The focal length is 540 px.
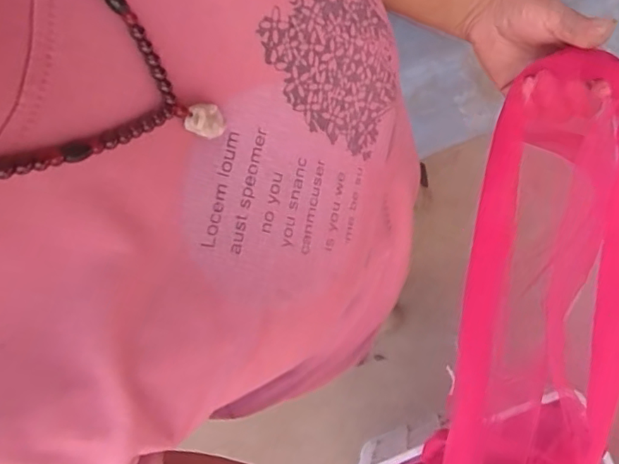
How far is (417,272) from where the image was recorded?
52.70 inches

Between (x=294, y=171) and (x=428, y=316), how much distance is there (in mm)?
1120

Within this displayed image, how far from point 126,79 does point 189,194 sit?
0.056m

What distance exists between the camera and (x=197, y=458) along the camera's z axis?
0.457 meters

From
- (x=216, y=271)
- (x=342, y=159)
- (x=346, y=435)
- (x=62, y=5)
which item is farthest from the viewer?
(x=346, y=435)

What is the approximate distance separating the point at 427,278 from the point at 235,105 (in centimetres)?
114.1

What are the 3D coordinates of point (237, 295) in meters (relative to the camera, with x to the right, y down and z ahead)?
(-0.031, 0.029, 0.264)

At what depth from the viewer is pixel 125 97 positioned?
207mm

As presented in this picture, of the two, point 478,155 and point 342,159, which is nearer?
point 342,159

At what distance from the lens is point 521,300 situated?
0.473 m

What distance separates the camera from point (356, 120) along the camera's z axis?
11.69 inches

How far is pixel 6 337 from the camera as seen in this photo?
0.673 ft

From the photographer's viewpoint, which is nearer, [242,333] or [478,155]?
[242,333]

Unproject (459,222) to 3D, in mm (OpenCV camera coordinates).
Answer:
(395, -24, 1358)

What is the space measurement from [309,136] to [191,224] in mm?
76

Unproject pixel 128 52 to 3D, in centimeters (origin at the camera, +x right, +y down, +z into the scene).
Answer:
(-6.3, -6.5, 20.5)

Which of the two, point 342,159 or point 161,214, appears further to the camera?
point 342,159

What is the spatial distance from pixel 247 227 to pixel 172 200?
41mm

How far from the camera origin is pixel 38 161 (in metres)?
0.186

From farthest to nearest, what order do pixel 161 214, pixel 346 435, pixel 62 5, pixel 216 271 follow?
1. pixel 346 435
2. pixel 216 271
3. pixel 161 214
4. pixel 62 5

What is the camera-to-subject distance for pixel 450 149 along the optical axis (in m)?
1.415

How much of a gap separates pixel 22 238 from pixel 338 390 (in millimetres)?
1323

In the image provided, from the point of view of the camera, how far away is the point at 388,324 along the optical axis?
1.368 meters
